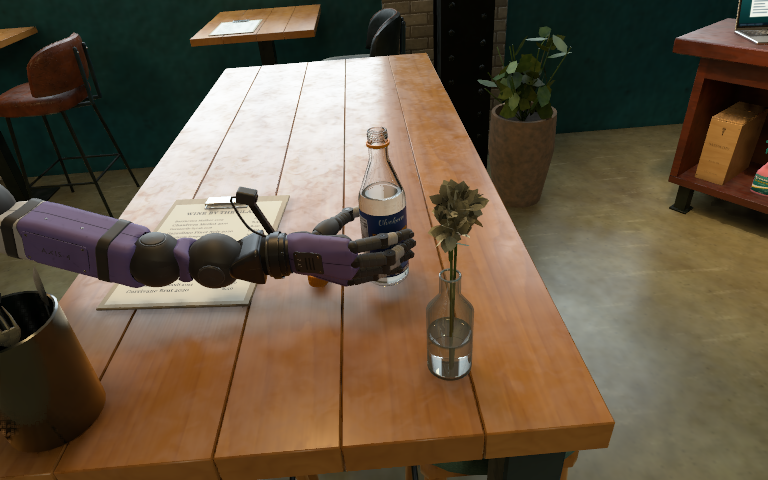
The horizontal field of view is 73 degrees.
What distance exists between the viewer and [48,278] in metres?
2.69

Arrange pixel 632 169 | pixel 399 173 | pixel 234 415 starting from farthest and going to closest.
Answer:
pixel 632 169 > pixel 399 173 > pixel 234 415

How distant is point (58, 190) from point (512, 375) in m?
3.81

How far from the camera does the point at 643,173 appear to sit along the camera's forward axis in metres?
3.23

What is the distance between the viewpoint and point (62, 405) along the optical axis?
0.56m

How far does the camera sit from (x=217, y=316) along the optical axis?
742mm

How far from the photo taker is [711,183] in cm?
267.4

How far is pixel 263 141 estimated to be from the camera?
4.199 feet

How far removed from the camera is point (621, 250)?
8.457 ft

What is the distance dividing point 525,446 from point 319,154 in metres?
0.81

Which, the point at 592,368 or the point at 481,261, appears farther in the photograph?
the point at 592,368

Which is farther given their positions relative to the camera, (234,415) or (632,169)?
(632,169)

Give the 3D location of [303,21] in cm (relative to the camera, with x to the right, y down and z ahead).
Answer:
(-43.1, -116.9, 279.2)

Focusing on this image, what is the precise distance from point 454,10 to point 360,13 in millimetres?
706

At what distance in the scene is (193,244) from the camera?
0.70 m

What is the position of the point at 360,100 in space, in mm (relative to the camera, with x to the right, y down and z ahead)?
(-67, -399, 1492)

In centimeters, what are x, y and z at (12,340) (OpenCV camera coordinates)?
(-36.0, 9.7, 50.6)

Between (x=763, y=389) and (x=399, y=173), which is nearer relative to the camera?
(x=399, y=173)

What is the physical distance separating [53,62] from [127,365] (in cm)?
265.7

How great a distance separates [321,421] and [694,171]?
9.401ft

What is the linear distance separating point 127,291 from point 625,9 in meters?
3.60

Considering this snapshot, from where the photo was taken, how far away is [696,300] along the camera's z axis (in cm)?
224.3

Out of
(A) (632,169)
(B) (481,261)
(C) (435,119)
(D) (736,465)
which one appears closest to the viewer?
(B) (481,261)
